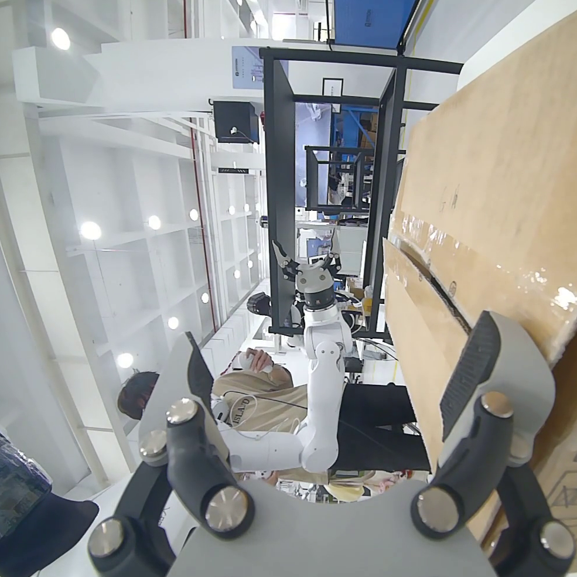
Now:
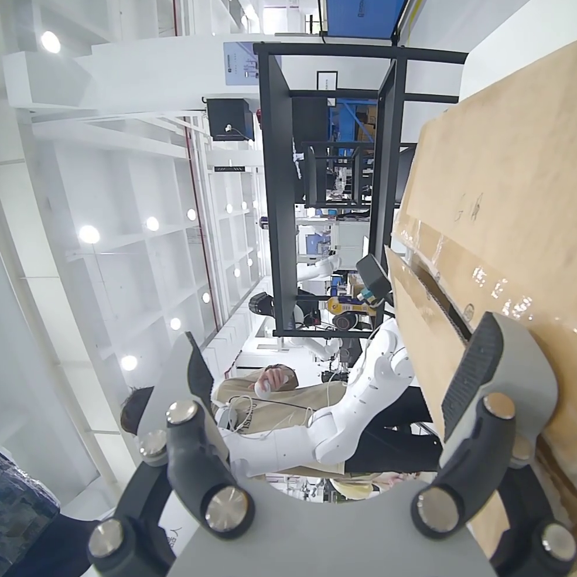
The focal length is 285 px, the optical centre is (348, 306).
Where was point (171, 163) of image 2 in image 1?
[176, 163]
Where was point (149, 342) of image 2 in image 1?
[145, 340]
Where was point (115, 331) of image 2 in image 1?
[112, 328]
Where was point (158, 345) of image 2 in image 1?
[155, 343]
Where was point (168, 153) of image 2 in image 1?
[173, 153]
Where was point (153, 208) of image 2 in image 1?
[155, 206]
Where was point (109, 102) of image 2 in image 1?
[117, 101]
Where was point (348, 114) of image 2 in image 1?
[352, 121]
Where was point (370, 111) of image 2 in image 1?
[373, 119]
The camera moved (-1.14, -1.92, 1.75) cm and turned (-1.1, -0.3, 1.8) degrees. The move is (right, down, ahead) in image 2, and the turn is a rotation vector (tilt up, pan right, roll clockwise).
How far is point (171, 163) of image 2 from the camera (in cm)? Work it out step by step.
Same point in image 1: (176, 163)
Lens distortion: too large to triangulate
Depth ≈ 470.6 cm
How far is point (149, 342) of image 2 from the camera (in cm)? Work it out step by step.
Same point in image 1: (145, 340)
Lens distortion: small
Corrected for the turn = (145, 340) rotated by (1.1, 0.3, -1.8) degrees = (149, 341)
Disparity in y = 341 - 342 = -1 px, too small to triangulate
Depth ≈ 435.9 cm
